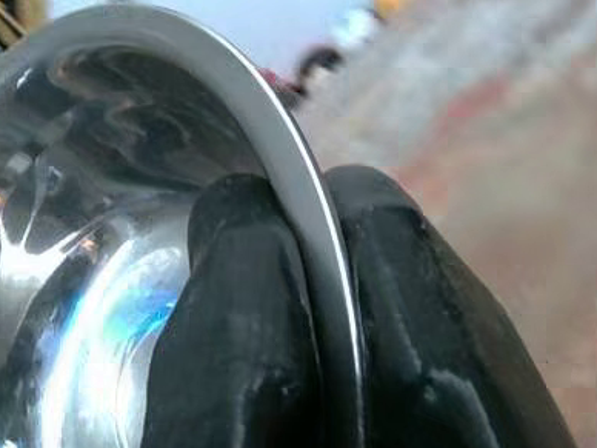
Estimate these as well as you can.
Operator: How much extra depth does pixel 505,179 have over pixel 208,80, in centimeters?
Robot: 23.2 centimeters
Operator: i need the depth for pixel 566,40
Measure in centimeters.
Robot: 38.0 centimeters
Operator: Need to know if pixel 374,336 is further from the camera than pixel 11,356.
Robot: nope
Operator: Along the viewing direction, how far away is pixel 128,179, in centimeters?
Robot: 14.2 centimeters
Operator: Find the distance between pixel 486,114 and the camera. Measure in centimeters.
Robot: 39.6 centimeters
